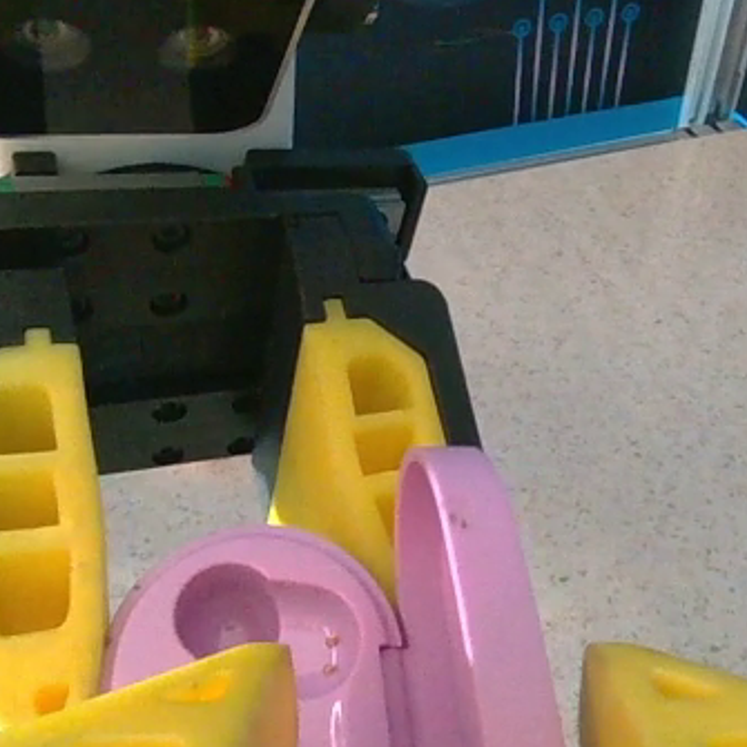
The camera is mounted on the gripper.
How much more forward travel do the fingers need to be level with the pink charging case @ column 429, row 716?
I'd say 1.0 centimeters.
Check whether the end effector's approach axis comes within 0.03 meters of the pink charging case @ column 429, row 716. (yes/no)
Yes.
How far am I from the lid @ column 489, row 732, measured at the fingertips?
The gap is 1.6 centimeters.
